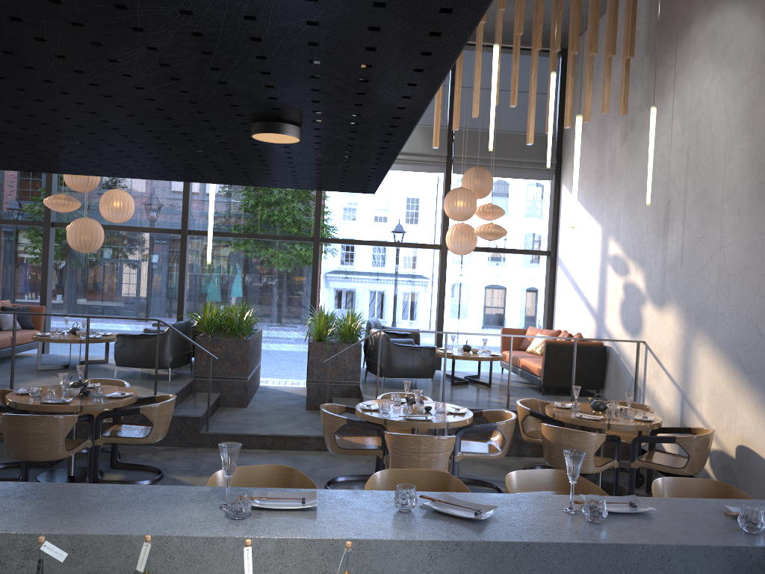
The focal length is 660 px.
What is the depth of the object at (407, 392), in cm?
642.8
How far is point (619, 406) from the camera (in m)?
6.833
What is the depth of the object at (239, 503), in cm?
229.2
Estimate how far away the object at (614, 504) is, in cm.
260.3
